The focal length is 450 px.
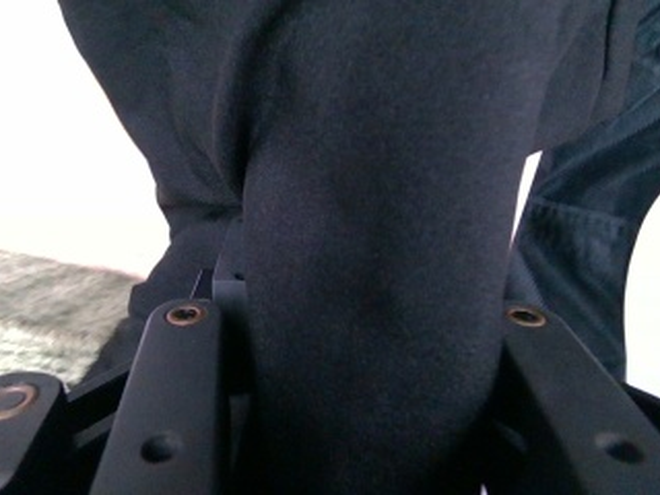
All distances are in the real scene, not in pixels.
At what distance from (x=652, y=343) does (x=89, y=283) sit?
370 mm

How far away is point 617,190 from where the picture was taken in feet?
1.055

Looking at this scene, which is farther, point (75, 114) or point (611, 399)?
point (75, 114)

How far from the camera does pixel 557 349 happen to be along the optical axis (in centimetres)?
7.0

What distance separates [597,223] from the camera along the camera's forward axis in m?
0.325

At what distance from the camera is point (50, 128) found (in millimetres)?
251

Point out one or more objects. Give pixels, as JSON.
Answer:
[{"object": "garment", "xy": [378, 258]}]

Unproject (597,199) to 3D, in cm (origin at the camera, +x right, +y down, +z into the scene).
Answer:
(18.7, -3.4, 32.7)

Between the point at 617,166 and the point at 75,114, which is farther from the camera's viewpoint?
the point at 617,166

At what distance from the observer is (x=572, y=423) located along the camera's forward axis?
0.182 feet

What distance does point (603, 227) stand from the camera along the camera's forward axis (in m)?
0.324

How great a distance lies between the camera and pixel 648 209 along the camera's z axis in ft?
1.026

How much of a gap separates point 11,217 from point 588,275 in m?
0.386

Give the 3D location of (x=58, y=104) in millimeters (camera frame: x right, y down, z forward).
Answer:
(-159, -84, 250)

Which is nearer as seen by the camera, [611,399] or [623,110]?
[611,399]

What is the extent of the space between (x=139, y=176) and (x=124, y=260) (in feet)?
0.174

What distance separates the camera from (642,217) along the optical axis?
0.314 m

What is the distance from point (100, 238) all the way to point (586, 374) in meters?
0.267
